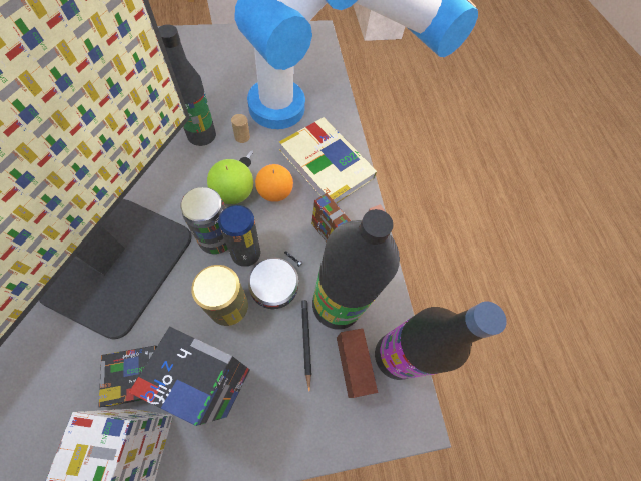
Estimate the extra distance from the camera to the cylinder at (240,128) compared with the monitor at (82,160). About 10.2 in further away.
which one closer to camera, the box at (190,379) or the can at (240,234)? The box is closer to the camera.
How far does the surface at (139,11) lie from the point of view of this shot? Somewhere near 16.9 in.
